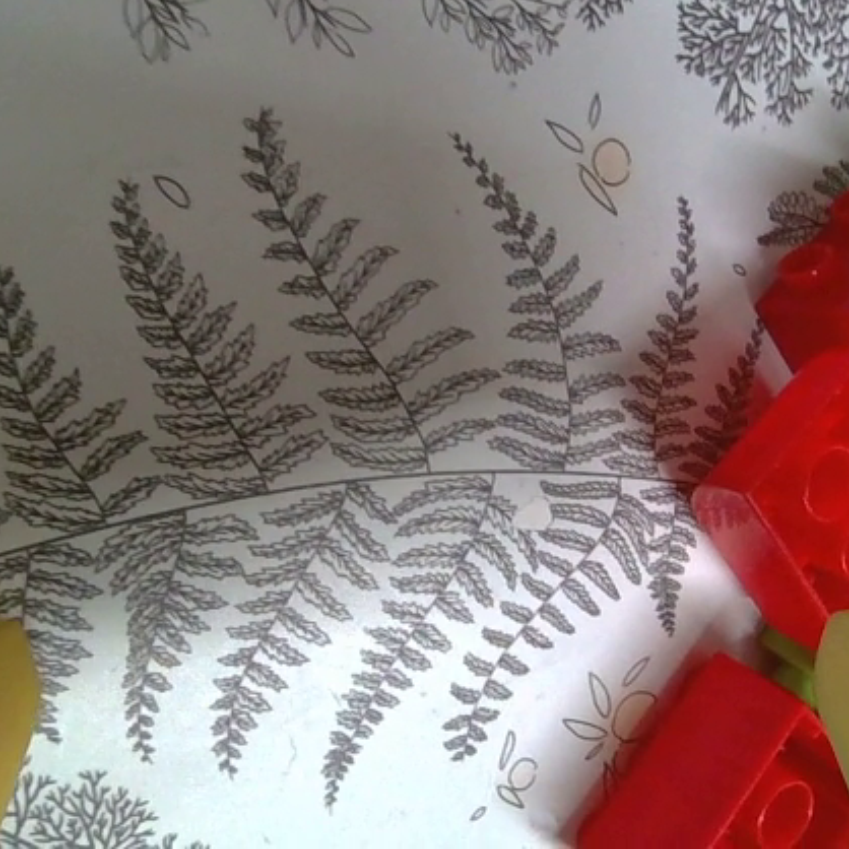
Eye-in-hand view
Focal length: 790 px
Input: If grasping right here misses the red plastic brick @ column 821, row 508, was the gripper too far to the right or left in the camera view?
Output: left
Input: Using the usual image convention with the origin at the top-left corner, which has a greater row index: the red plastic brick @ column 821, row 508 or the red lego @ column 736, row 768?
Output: the red lego
